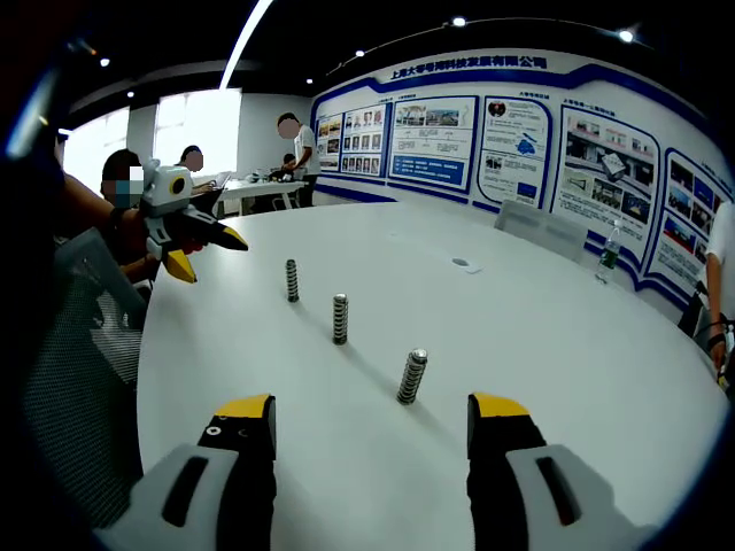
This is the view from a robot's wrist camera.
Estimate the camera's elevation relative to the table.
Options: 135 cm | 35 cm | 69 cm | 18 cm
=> 18 cm
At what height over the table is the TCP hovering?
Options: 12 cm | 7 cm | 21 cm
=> 7 cm
